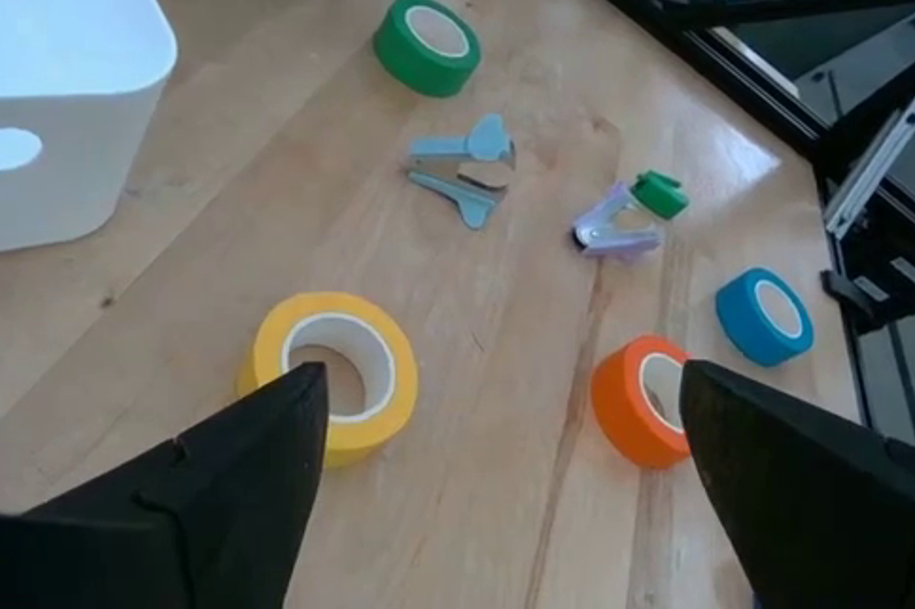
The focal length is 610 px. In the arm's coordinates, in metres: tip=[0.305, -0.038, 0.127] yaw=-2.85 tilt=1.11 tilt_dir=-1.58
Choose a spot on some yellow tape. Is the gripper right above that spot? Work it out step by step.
Yellow tape: pixel (324, 318)
Where the gripper would land: (269, 550)
Gap right in the image ~ -0.002 m
Gap up in the image ~ 0.075 m
Image right, in the arm's axes = (cos(yaw), sin(yaw)) = (cos(-2.85), sin(-2.85)) = (-0.958, -0.287)
Image up, in the arm's axes = (-sin(yaw), cos(yaw)) = (0.287, -0.958)
Move = gap right * image right + gap up * image up = -0.002 * (-0.958, -0.287) + 0.075 * (0.287, -0.958) = (0.023, -0.071) m
Goal = tip + move = (0.305, -0.038) + (0.023, -0.071) = (0.328, -0.109) m
Distance to move = sqrt(0.023**2 + (-0.071)**2) = 0.075 m
Lined up (within 0.02 m)? 0.075 >= 0.02, so no
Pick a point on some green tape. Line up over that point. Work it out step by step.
Green tape: pixel (426, 42)
Where the gripper would land: (269, 550)
Gap right in the image ~ 0.031 m
Gap up in the image ~ 0.277 m
Image right, in the arm's axes = (cos(yaw), sin(yaw)) = (cos(-2.85), sin(-2.85)) = (-0.958, -0.287)
Image up, in the arm's axes = (-sin(yaw), cos(yaw)) = (0.287, -0.958)
Move = gap right * image right + gap up * image up = 0.031 * (-0.958, -0.287) + 0.277 * (0.287, -0.958) = (0.050, -0.274) m
Goal = tip + move = (0.305, -0.038) + (0.050, -0.274) = (0.355, -0.312) m
Distance to move = sqrt(0.050**2 + (-0.274)**2) = 0.279 m
Lined up to begin with (within 0.02 m)? 0.279 >= 0.02, so no
